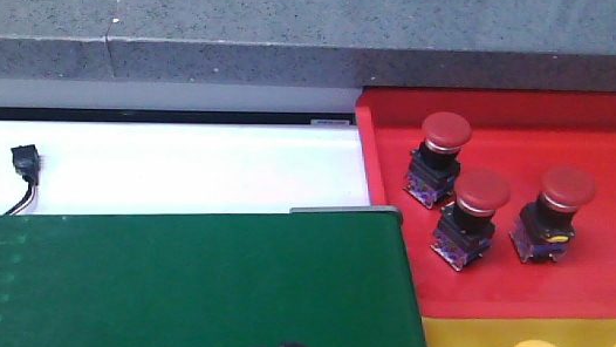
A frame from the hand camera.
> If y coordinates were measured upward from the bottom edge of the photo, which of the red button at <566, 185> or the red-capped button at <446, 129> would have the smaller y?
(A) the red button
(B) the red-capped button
(A)
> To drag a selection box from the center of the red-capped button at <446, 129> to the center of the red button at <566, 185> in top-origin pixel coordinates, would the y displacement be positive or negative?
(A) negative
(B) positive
(B)
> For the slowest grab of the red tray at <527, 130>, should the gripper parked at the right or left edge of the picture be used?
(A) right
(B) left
(B)
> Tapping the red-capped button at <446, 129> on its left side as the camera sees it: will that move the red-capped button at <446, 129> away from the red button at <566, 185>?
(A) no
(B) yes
(A)
